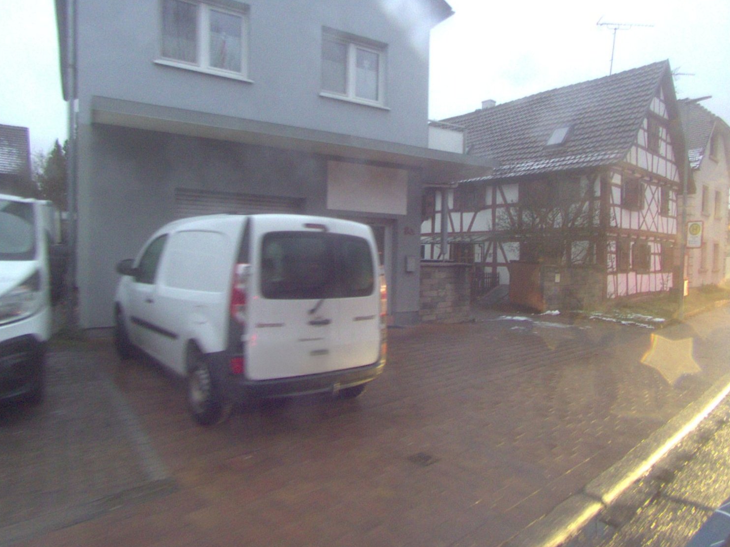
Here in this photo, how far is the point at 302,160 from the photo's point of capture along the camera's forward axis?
8.99 m

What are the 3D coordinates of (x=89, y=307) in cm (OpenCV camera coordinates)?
(-417, 50, 716)

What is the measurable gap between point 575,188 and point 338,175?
9722 millimetres

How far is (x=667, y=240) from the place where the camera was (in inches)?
824

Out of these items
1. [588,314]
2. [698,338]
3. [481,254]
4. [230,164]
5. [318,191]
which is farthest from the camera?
[481,254]

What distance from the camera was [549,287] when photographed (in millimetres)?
14856

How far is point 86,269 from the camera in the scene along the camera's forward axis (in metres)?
7.11

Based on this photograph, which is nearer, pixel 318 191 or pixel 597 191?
pixel 318 191

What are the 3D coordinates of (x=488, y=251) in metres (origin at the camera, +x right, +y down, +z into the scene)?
(5.00, -0.87, 20.10)

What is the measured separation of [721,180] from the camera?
85.1ft

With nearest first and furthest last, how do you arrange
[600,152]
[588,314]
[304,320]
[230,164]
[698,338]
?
[304,320]
[230,164]
[698,338]
[588,314]
[600,152]

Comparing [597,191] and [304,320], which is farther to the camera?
[597,191]

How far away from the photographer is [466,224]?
20806mm

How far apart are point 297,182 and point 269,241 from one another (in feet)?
17.3

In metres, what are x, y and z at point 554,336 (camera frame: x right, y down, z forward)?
(3.82, 1.24, 10.10)

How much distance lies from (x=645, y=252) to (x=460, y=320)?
11629mm

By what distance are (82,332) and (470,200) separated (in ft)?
54.8

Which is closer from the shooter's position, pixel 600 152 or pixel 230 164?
pixel 230 164

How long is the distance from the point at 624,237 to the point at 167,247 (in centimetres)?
1701

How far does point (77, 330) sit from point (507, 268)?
16.0m

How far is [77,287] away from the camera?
7131 millimetres

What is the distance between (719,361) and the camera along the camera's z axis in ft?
27.2

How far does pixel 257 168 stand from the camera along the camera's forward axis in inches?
335
